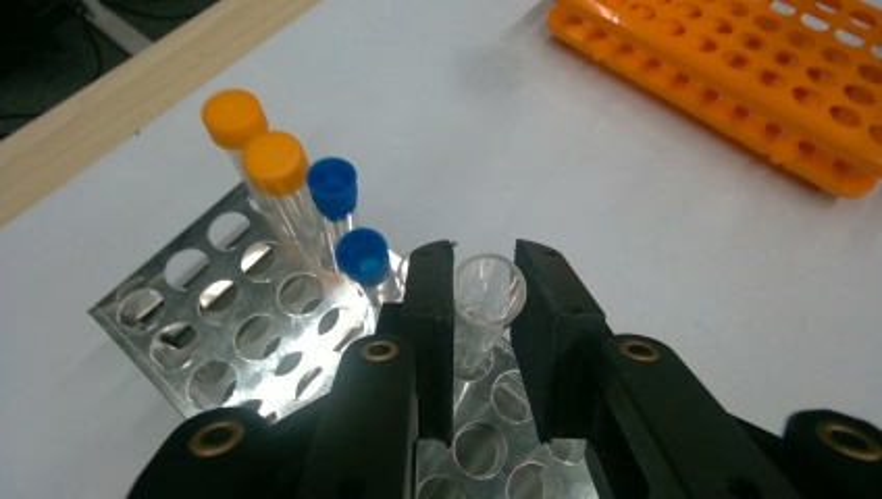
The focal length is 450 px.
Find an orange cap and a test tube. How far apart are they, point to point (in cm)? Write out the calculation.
Orange cap: pixel (234, 119), depth ≈ 16.1 cm
Test tube: pixel (362, 248), depth ≈ 14.2 cm
Offset across the image ≈ 6.8 cm
Depth offset = 16.1 - 14.2 = 1.9 cm
Straight-line distance = sqrt(offset across the image^2 + depth offset^2) = sqrt(6.8^2 + 1.9^2) = 7.1 cm
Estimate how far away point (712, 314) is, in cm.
25.9
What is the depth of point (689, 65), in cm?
28.4
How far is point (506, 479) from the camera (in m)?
0.158
